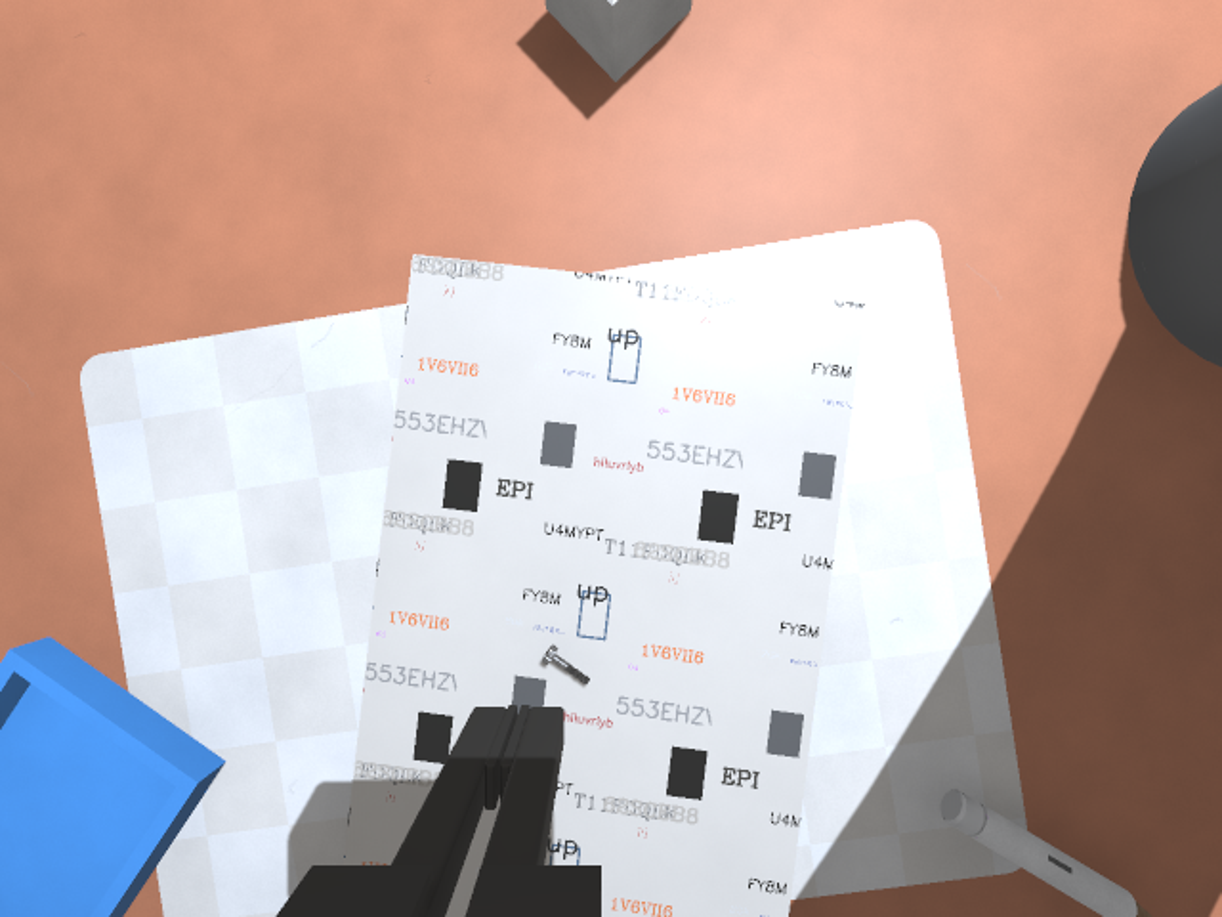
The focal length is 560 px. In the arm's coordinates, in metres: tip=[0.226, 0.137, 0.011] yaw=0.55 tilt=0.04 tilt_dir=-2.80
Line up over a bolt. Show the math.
Bolt: pixel (564, 663)
Where the gripper would land: (546, 657)
Error right in the image ≈ 0.006 m
Error up in the image ≈ -0.003 m
Image right, in the arm's axes = (cos(yaw), sin(yaw)) = (cos(0.55), sin(0.55)) = (0.853, 0.523)
Image up, in the arm's axes = (-sin(yaw), cos(yaw)) = (-0.523, 0.853)
Move = error right * image right + error up * image up = 0.006 * (0.853, 0.523) + (-0.003) * (-0.523, 0.853) = (0.007, 0.001) m
New position = tip + move = (0.226, 0.137) + (0.007, 0.001) = (0.233, 0.138) m
Length of the move = sqrt(0.007^2 + 0.001^2) = 0.007 m
Lined up before moving (within 0.02 m)? 0.007 < 0.02, so yes
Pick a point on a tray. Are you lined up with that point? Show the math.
Tray: pixel (86, 786)
Where the gripper would land: (546, 657)
Error right in the image ≈ -0.186 m
Error up in the image ≈ -0.060 m
Image right, in the arm's axes = (cos(yaw), sin(yaw)) = (cos(0.55), sin(0.55)) = (0.853, 0.523)
Image up, in the arm's axes = (-sin(yaw), cos(yaw)) = (-0.523, 0.853)
Move = error right * image right + error up * image up = -0.186 * (0.853, 0.523) + (-0.060) * (-0.523, 0.853) = (-0.127, -0.148) m
New position = tip + move = (0.226, 0.137) + (-0.127, -0.148) = (0.099, -0.011) m
Length of the move = sqrt((-0.127)^2 + (-0.148)^2) = 0.195 m
Lined up (within 0.02 m)? 0.195 >= 0.02, so no
